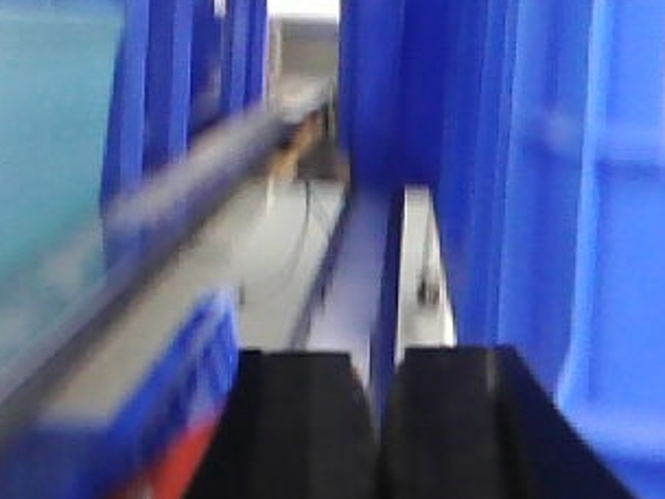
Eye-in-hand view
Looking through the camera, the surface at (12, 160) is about 40.1 centimeters away.
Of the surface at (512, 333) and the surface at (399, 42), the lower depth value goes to the surface at (512, 333).
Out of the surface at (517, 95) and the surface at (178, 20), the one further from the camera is the surface at (178, 20).
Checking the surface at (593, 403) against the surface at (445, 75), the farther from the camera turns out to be the surface at (445, 75).
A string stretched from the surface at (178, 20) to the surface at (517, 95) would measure 40.1 centimeters.
